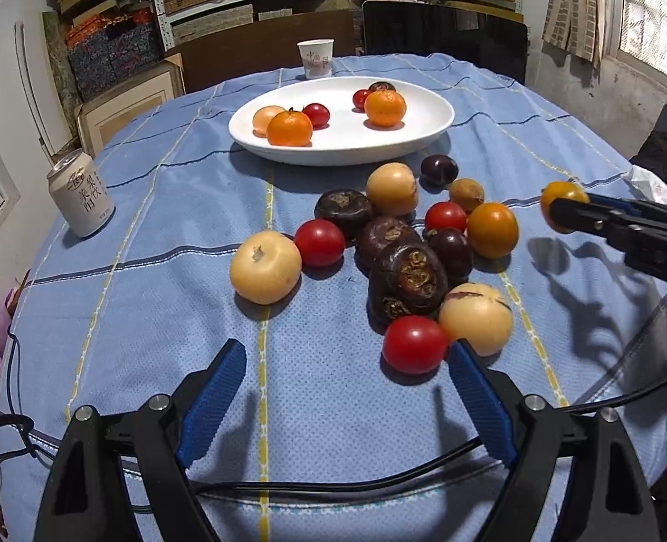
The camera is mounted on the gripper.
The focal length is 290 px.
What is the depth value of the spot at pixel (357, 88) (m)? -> 0.372 m from the camera.
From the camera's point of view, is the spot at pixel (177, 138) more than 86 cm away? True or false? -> false
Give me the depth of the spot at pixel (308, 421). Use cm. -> It's 12.9 cm away.
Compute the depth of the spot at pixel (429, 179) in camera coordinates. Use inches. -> Roughly 9.1 in from the viewpoint.
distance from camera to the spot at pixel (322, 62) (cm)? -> It's about 47.1 cm away.
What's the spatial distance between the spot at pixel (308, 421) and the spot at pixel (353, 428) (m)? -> approx 0.022 m
